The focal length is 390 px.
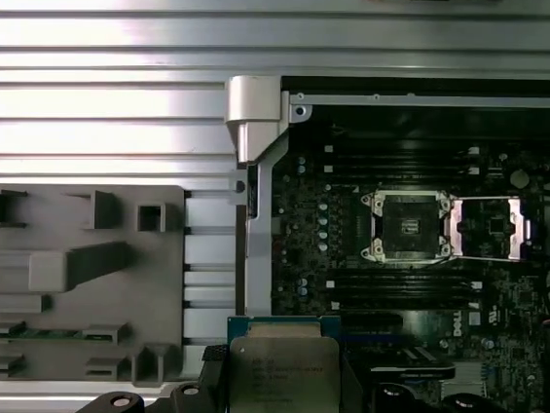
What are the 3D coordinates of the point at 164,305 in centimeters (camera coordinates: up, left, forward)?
(-10.6, 11.9, 40.7)

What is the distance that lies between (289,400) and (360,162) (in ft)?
0.97

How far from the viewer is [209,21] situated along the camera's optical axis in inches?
16.80

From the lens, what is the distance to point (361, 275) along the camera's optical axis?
0.40 m

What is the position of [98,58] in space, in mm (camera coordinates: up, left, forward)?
(164, 196, 420)

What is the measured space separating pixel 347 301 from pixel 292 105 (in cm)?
22.4

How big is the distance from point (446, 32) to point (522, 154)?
0.515ft

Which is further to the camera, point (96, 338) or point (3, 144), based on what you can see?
point (3, 144)

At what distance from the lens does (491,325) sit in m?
0.41

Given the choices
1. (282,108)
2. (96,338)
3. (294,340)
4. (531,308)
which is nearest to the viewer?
(294,340)

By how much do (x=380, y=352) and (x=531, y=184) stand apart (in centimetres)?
24.0

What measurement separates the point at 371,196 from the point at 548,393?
273 millimetres

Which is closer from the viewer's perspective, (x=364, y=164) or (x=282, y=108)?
(x=282, y=108)

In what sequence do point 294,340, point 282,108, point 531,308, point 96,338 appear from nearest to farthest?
point 294,340, point 282,108, point 96,338, point 531,308

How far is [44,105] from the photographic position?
1.363ft

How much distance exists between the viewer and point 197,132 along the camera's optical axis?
0.42m

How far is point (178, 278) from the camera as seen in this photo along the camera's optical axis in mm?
410

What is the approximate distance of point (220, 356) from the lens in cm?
14.0

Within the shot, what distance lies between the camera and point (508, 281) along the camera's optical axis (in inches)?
16.05

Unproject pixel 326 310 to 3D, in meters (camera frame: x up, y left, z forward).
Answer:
(-0.106, -0.052, 0.395)

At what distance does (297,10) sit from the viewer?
1.415 feet

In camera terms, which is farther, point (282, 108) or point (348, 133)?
point (348, 133)

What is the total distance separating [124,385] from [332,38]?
434 millimetres
